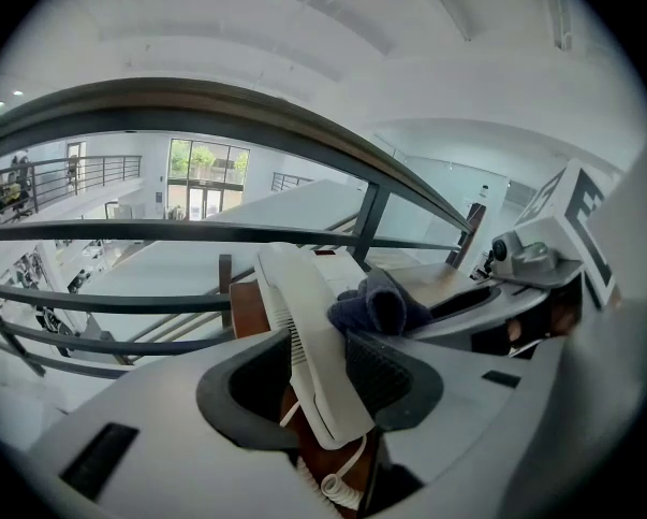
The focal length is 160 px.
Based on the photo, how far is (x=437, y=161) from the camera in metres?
3.936

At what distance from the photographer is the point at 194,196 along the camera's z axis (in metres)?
6.603

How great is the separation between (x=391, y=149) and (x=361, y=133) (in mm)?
1333

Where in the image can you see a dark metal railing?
(188, 236)

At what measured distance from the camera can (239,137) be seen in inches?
7.04

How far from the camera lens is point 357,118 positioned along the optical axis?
3.467 metres

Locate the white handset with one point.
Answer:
[303,323]

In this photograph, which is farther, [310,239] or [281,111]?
[310,239]

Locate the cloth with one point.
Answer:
[378,305]

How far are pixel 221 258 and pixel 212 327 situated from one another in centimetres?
178.1

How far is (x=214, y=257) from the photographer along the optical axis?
71.42 inches

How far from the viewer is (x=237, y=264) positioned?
6.569ft

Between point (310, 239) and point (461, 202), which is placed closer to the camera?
point (310, 239)

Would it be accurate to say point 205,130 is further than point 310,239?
No

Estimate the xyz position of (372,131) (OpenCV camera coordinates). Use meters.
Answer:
(1.395, -3.540, 3.695)

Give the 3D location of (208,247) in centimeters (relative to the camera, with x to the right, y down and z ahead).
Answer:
(-142.1, -14.0, 174.8)

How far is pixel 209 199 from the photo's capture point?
7068mm

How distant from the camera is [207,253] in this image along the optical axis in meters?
1.759

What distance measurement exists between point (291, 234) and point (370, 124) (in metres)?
4.612

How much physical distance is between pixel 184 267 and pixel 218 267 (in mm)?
451
